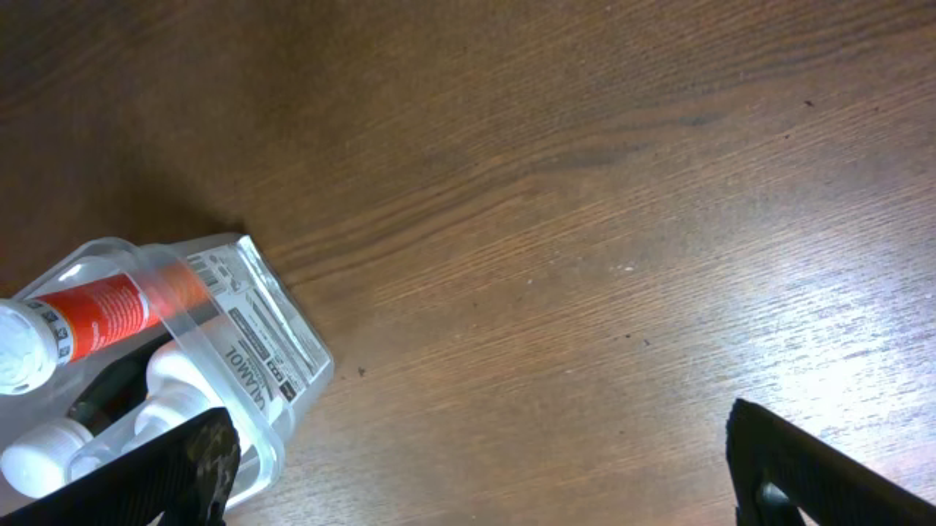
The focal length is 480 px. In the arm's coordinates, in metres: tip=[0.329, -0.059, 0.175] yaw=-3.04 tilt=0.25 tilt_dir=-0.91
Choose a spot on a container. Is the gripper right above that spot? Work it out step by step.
Container: pixel (252, 311)
Where the gripper would land: (508, 253)
Offset right in the image ≈ -0.132 m
Offset up in the image ≈ -0.028 m
Image right, in the arm's axes = (cos(yaw), sin(yaw)) = (cos(-3.04), sin(-3.04)) = (-0.995, -0.101)
Image up, in the arm's axes = (-sin(yaw), cos(yaw)) = (0.101, -0.995)
Move = offset right × image right + offset up × image up = -0.132 × (-0.995, -0.101) + (-0.028) × (0.101, -0.995) = (0.129, 0.041) m
Goal = tip + move = (0.329, -0.059) + (0.129, 0.041) = (0.458, -0.018) m
Length of the move = √(0.129² + 0.041²) = 0.135 m
Lined up (within 0.02 m)? 0.135 ≥ 0.02, so no
